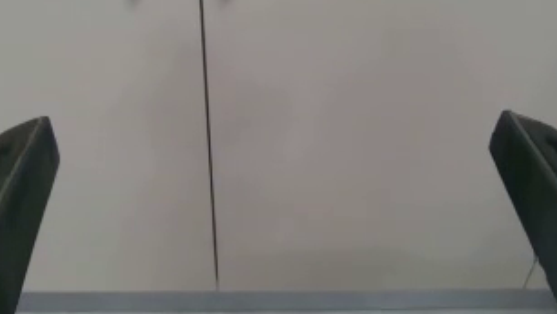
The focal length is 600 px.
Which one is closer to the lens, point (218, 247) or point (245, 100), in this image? point (245, 100)
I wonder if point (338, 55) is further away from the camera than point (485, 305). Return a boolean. false
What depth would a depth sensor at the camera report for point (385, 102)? 596 mm
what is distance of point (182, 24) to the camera 529 mm
